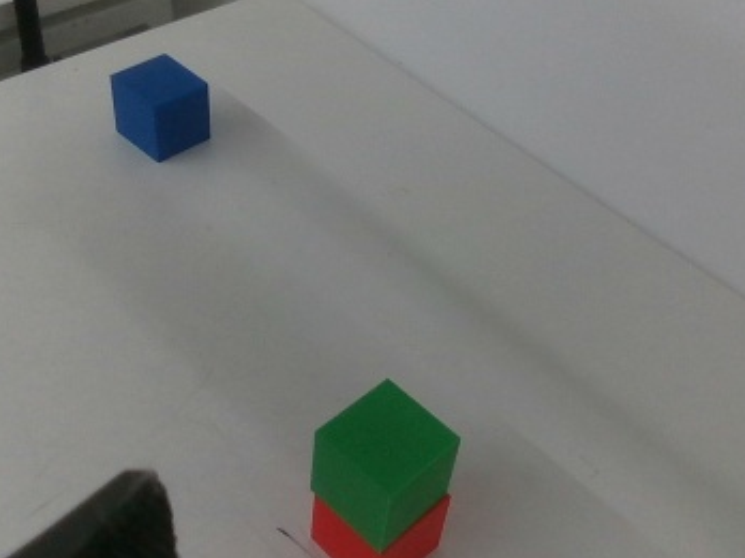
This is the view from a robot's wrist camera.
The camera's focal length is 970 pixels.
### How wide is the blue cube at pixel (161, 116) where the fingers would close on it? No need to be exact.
8 cm

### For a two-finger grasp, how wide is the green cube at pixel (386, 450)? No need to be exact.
7 cm

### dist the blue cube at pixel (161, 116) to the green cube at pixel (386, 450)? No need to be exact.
37 cm

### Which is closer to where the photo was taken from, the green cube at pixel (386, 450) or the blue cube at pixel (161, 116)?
the green cube

